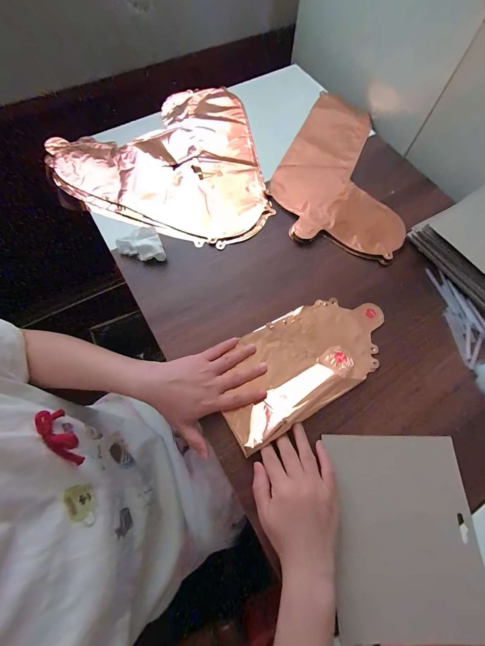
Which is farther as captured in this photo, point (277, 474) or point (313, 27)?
point (313, 27)

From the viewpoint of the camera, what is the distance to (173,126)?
56.9cm

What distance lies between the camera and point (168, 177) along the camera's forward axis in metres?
0.49

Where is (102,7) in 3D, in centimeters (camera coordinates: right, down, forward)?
(-31.1, -69.7, 60.7)

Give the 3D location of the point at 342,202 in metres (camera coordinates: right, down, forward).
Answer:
(0.177, -0.213, 0.486)

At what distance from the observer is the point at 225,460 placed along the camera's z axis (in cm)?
32.8

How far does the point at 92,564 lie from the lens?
0.742ft

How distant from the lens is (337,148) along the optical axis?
528 millimetres

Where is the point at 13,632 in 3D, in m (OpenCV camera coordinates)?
(-0.144, 0.195, 0.163)

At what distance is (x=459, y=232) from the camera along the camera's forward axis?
416 millimetres

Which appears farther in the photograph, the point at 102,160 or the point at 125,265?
the point at 102,160

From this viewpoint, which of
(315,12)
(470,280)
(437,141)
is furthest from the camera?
(315,12)

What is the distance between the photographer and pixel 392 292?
0.42 meters

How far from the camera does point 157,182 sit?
48.2cm

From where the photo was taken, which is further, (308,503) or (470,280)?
(470,280)

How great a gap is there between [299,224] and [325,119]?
27.4cm

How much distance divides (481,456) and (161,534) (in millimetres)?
431

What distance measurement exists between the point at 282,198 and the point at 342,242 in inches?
5.21

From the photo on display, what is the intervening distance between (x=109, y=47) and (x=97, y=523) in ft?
3.08

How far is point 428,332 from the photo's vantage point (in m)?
0.39

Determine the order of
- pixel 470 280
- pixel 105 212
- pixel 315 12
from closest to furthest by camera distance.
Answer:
pixel 470 280 → pixel 105 212 → pixel 315 12

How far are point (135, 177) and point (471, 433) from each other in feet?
2.13

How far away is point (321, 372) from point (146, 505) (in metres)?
0.30
